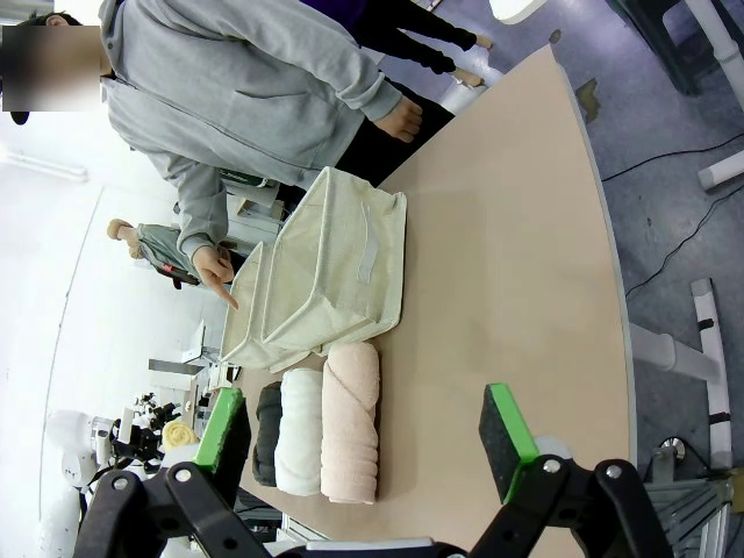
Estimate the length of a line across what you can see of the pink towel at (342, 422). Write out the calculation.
Real size: about 6.9 cm
Edge pixels: (322, 422), (374, 423)
Size in the image = sqrt((374 - 322)^2 + (423 - 422)^2) = 52 px
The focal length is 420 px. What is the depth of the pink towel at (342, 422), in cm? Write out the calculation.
Depth = focal length * real size / size in the image = 420 * 6.9 / 52 = 55.7 cm
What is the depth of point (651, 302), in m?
1.040
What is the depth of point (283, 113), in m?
0.674
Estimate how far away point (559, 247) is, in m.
0.365
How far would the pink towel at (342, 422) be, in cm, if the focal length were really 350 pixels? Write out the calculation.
Depth = focal length * real size / size in the image = 350 * 6.9 / 52 = 46.4 cm
